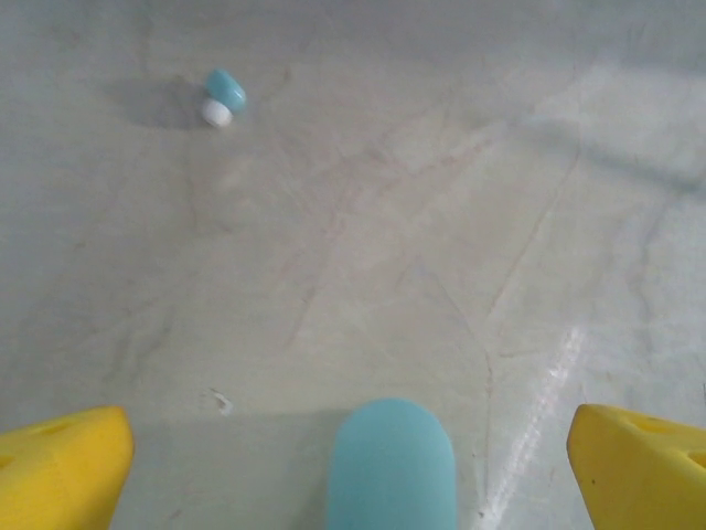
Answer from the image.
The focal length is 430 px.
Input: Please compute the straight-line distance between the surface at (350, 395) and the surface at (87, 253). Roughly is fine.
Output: 0.13m.
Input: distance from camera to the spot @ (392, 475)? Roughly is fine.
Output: 0.15m.
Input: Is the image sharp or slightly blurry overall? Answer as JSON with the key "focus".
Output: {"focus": "slightly blurry"}
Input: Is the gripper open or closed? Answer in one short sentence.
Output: The gripper is open.
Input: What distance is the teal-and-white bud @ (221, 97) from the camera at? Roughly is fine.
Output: 0.20m.
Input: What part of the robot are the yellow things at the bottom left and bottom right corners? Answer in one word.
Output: Gripper
